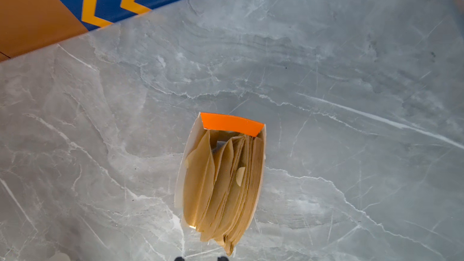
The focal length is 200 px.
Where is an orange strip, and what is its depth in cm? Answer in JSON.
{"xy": [224, 122], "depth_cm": 16.7}
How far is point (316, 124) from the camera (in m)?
0.258
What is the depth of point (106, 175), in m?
0.311
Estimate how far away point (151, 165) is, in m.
0.297
